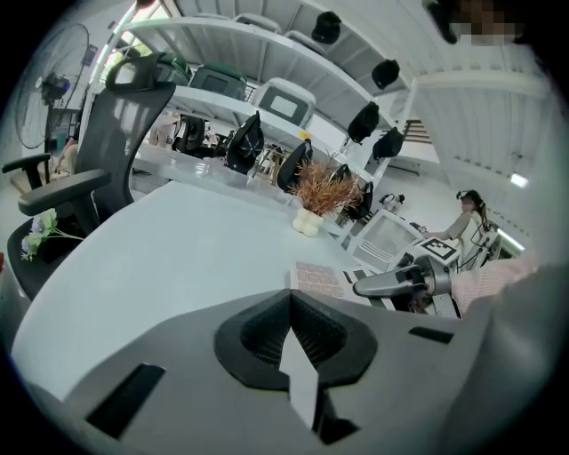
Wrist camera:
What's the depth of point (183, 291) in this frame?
5.3 in
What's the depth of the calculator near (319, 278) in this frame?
8.1 in
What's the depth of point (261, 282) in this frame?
8.2 in
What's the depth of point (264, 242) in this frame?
12.3 in
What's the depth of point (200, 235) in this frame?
9.2 in
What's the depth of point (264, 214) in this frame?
18.2 in
